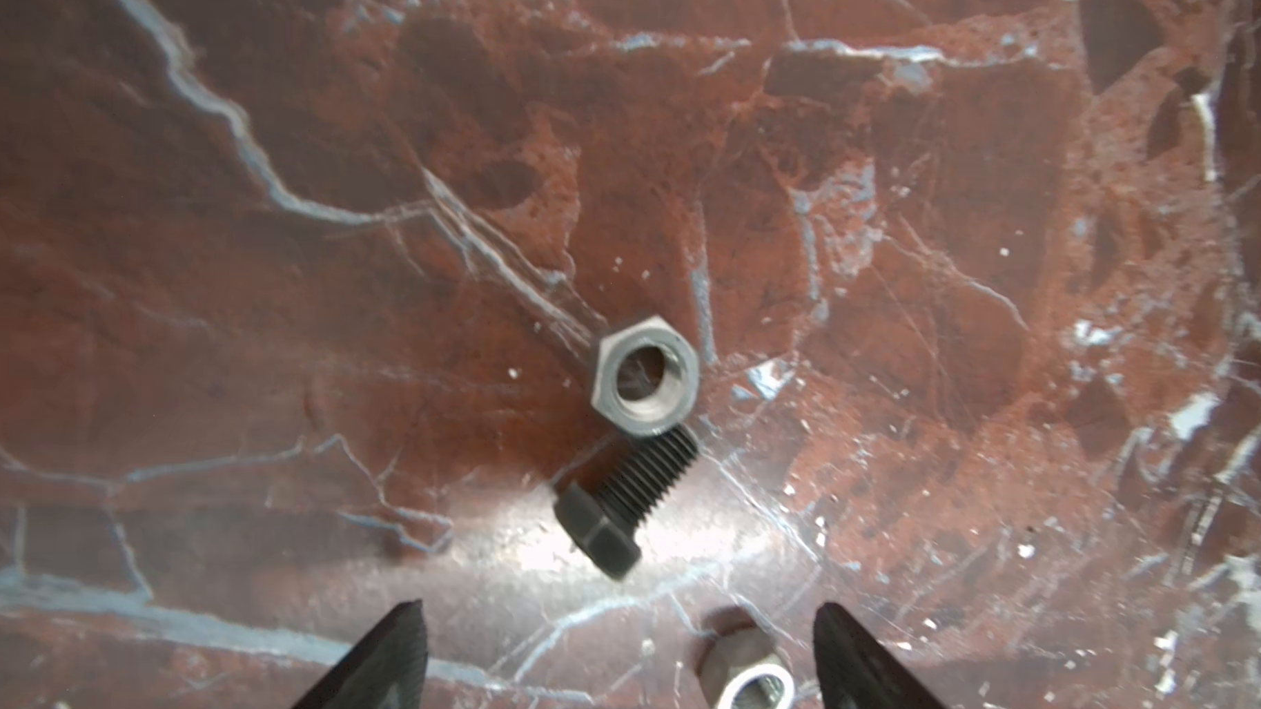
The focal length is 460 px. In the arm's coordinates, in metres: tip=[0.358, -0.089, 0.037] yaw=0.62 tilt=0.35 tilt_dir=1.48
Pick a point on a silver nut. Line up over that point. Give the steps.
Silver nut: at (747, 687)
Where the gripper would land: (594, 550)
Gap right in the image ≈ 0.044 m
Gap up in the image ≈ -0.045 m
Image right, in the arm's axes = (cos(yaw), sin(yaw)) = (cos(0.62), sin(0.62)) = (0.814, 0.581)
Image up, in the arm's axes = (-sin(yaw), cos(yaw)) = (-0.581, 0.814)
Move = gap right * image right + gap up * image up = 0.044 * (0.814, 0.581) + (-0.045) * (-0.581, 0.814) = (0.062, -0.011) m
Goal = tip + move = (0.358, -0.089) + (0.062, -0.011) = (0.420, -0.100) m
Length of the move = sqrt(0.062^2 + (-0.011)^2) = 0.063 m
Already lined up (within 0.02 m)? 0.063 >= 0.02, so no
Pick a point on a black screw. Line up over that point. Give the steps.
Black screw: at (621, 508)
Where the gripper would land: (594, 550)
Gap right in the image ≈ 0.003 m
Gap up in the image ≈ 0.018 m
Image right, in the arm's axes = (cos(yaw), sin(yaw)) = (cos(0.62), sin(0.62)) = (0.814, 0.581)
Image up, in the arm's axes = (-sin(yaw), cos(yaw)) = (-0.581, 0.814)
Move = gap right * image right + gap up * image up = 0.003 * (0.814, 0.581) + 0.018 * (-0.581, 0.814) = (-0.008, 0.016) m
Goal = tip + move = (0.358, -0.089) + (-0.008, 0.016) = (0.350, -0.073) m
Length of the move = sqrt((-0.008)^2 + 0.016^2) = 0.018 m
Already lined up (within 0.02 m)? 0.018 < 0.02, so yes
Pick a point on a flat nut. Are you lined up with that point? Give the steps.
Flat nut: at (645, 375)
Where the gripper would land: (594, 550)
Gap right in the image ≈ 0.013 m
Gap up in the image ≈ 0.044 m
Image right, in the arm's axes = (cos(yaw), sin(yaw)) = (cos(0.62), sin(0.62)) = (0.814, 0.581)
Image up, in the arm's axes = (-sin(yaw), cos(yaw)) = (-0.581, 0.814)
Move = gap right * image right + gap up * image up = 0.013 * (0.814, 0.581) + 0.044 * (-0.581, 0.814) = (-0.015, 0.043) m
Goal = tip + move = (0.358, -0.089) + (-0.015, 0.043) = (0.343, -0.046) m
Length of the move = sqrt((-0.015)^2 + 0.043^2) = 0.046 m
Lined up (within 0.02 m)? 0.046 >= 0.02, so no
